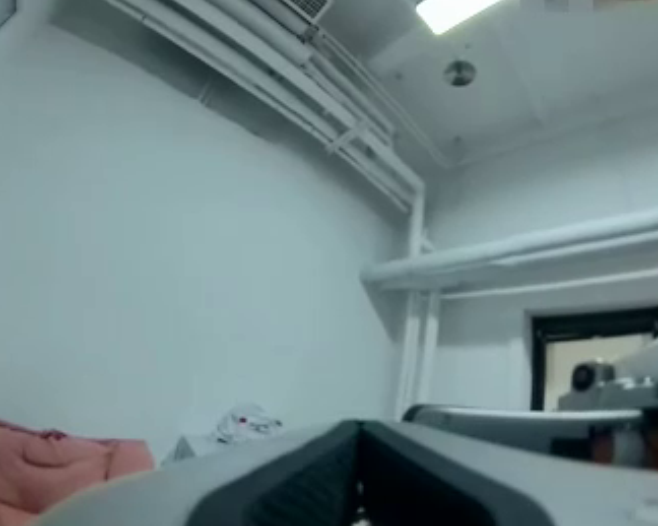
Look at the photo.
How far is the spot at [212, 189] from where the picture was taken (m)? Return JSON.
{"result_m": 1.73}
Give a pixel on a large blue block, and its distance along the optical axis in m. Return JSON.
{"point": null, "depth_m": null}
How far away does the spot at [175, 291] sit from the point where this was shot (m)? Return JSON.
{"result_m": 1.52}
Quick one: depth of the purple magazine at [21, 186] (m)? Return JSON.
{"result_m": null}
